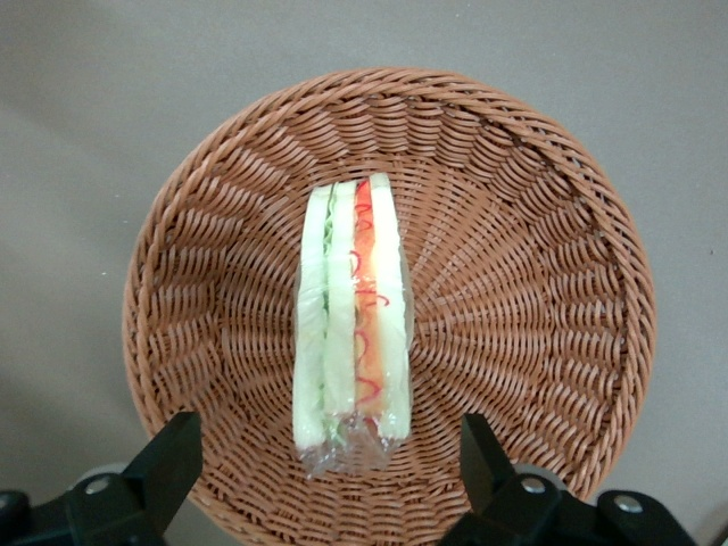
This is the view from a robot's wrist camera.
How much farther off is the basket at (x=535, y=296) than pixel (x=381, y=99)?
4.8 cm
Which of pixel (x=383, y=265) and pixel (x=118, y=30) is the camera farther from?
pixel (x=118, y=30)
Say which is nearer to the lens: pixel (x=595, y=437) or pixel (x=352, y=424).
pixel (x=352, y=424)
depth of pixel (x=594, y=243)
23.9 cm
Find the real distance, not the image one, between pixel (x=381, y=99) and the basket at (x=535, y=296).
15.2 cm
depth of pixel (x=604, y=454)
24.5 cm
